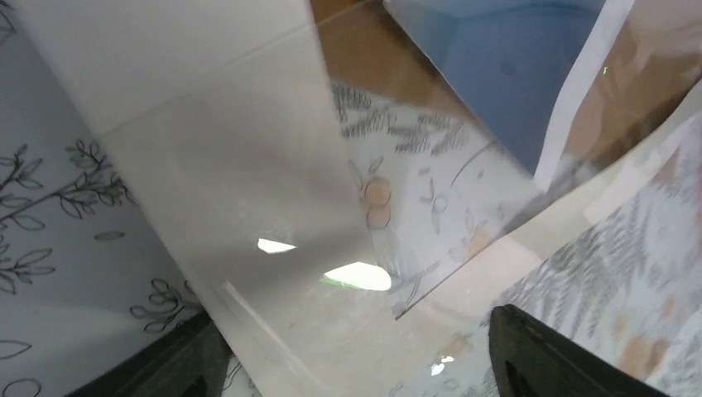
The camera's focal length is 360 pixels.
Point (363, 248) and point (120, 98) differ in depth, and the closer of them is point (120, 98).
The camera sees point (584, 252) at a depth of nineteen centimetres.
Point (72, 231) sits eight centimetres from the camera.
From the viewpoint of this photo, point (210, 174) is nine centimetres away.
